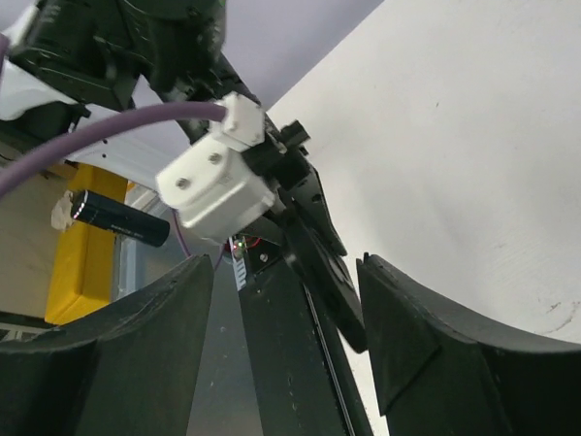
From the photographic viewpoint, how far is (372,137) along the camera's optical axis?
1.931ft

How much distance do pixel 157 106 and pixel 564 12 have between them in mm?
539

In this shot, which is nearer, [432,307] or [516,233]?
[432,307]

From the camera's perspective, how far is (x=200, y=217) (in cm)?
17.6

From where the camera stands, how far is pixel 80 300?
2.193m

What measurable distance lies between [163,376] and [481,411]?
6.9 centimetres

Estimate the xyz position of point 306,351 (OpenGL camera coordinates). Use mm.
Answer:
(22, -185, -526)

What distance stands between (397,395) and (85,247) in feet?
8.503

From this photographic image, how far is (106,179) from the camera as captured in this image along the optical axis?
2.536 metres

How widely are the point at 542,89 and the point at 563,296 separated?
0.245m

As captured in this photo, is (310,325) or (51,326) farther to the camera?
(51,326)

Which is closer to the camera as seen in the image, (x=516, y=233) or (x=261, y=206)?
(x=261, y=206)

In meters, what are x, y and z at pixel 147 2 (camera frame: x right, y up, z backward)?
(-0.071, 0.107, -0.186)

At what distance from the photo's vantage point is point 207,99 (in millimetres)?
255

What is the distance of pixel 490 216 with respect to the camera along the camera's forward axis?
1.409 ft

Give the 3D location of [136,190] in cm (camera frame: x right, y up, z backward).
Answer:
(-42.4, 7.4, -103.1)

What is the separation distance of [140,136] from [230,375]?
0.573 m

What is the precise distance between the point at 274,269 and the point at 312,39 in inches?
17.94

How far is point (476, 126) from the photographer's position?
481 mm

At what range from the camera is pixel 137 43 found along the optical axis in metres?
0.220

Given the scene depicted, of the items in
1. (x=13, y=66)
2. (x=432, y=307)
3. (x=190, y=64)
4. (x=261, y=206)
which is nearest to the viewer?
(x=432, y=307)

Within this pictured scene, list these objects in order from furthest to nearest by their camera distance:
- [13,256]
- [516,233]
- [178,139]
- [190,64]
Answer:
[13,256] > [178,139] > [516,233] > [190,64]

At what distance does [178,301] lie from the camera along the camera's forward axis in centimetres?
10.4
